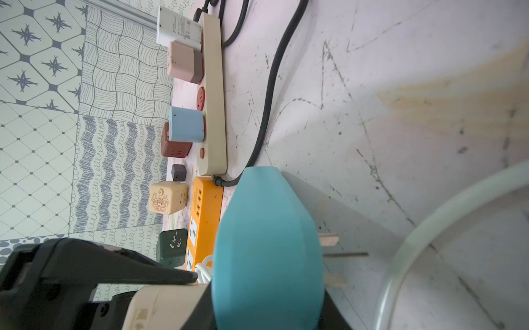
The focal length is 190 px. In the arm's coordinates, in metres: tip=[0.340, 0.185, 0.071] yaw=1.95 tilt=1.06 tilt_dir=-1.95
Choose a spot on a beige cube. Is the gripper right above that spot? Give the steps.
Beige cube: at (168, 200)
Going straight down, the gripper lands at: (330, 248)
Gap right in the image ≈ -0.355 m
Gap up in the image ≈ 0.027 m
Image right, in the arm's axes = (cos(yaw), sin(yaw)) = (cos(1.95), sin(1.95)) = (-0.370, 0.929)
Image up, in the arm's axes = (-sin(yaw), cos(yaw)) = (-0.929, -0.370)
Move = gap right × image right + gap up × image up = -0.355 × (-0.370, 0.929) + 0.027 × (-0.929, -0.370) = (0.106, -0.340) m
Target = tip + move = (0.340, 0.185) + (0.106, -0.340) = (0.446, -0.155) m
Distance to move = √(0.106² + (-0.340)²) = 0.356 m
Lined up (within 0.02 m)? 0.356 ≥ 0.02, so no
